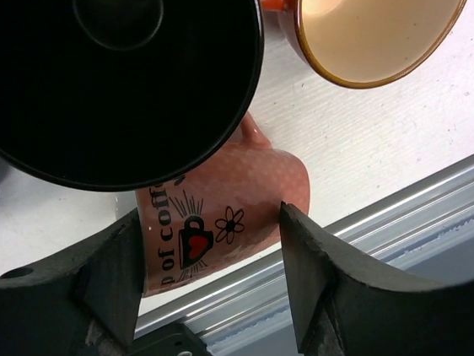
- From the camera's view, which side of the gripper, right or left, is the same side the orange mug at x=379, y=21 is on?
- Right
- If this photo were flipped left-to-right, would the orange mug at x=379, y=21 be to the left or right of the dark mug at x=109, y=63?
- Left
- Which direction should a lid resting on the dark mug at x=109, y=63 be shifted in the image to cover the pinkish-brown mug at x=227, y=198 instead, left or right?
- Right
